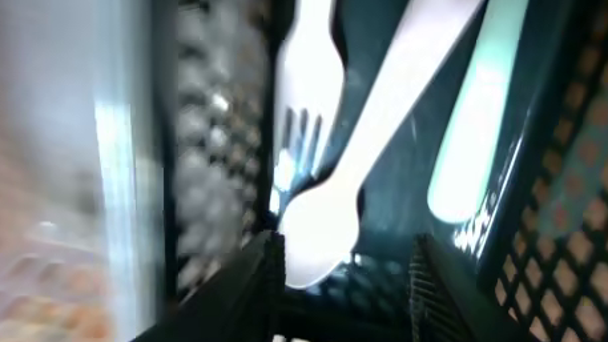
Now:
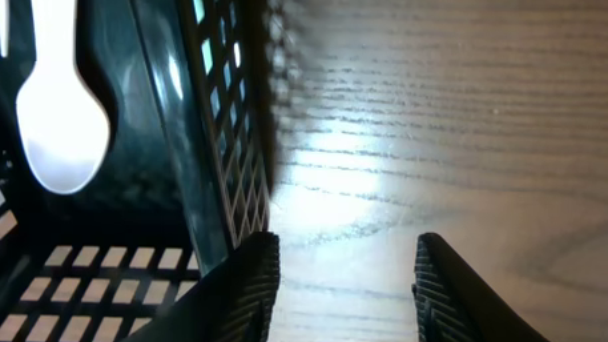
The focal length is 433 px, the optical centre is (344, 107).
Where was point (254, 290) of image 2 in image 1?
on the gripper
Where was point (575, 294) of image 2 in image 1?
out of view
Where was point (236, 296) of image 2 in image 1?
on the gripper
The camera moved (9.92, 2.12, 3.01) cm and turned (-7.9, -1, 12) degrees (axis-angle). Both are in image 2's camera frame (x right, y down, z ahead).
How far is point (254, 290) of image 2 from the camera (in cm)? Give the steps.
In image 1: it moves with the camera, so can't triangulate
Estimated depth ≈ 8.3 cm
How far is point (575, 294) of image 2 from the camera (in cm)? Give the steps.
In image 1: out of view, so can't triangulate
Estimated depth ≈ 21.6 cm
